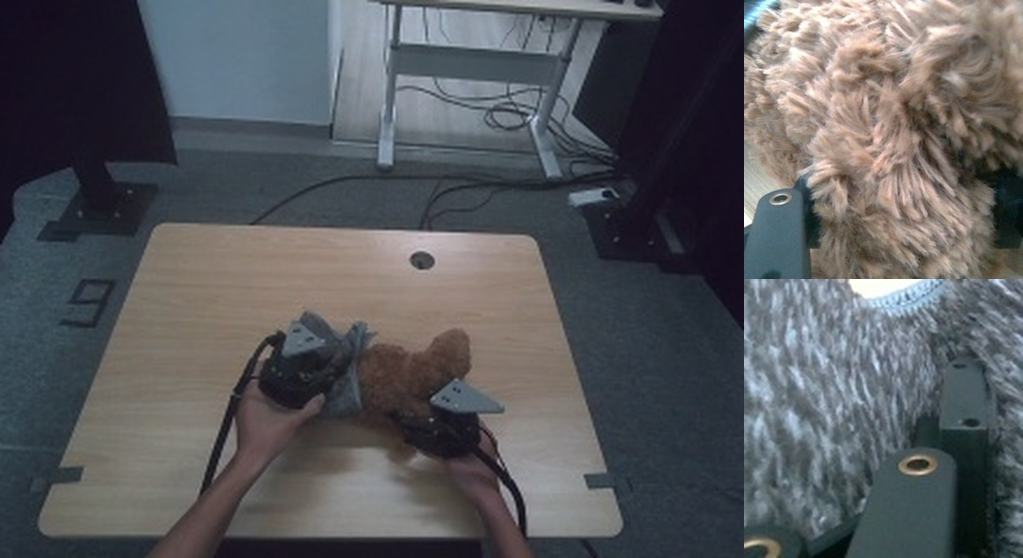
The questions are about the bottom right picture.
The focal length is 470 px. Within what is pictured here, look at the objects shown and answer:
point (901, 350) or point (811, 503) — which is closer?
point (811, 503)

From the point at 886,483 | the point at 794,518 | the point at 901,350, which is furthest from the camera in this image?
the point at 901,350

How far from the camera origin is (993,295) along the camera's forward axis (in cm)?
10.4

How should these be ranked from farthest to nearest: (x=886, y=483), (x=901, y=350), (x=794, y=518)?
1. (x=901, y=350)
2. (x=794, y=518)
3. (x=886, y=483)

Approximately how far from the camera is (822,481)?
10.2 centimetres

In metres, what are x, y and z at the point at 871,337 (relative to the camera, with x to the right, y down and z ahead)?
(-0.002, -0.020, 0.118)

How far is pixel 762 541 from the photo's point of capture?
6.9 centimetres

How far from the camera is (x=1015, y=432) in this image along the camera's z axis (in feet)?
0.308

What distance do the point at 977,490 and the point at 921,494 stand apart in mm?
18

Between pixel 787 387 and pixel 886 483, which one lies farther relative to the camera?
pixel 787 387

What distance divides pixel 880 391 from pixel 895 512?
49mm

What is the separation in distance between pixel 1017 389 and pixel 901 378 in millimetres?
32

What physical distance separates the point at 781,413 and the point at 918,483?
0.041 metres

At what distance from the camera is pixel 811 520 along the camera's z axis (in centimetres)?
9.9

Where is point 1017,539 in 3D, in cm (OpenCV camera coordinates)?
(2.6, 2.4, 8.8)

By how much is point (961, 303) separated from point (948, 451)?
0.138 ft

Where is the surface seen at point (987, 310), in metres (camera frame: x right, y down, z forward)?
(0.024, -0.025, 0.104)

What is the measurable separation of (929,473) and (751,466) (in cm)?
4.0

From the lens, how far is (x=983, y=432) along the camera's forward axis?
0.081m

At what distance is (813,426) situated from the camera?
0.104 meters

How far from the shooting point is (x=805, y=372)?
0.349ft

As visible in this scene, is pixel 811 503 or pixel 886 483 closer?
pixel 886 483

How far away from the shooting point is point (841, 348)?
112 millimetres
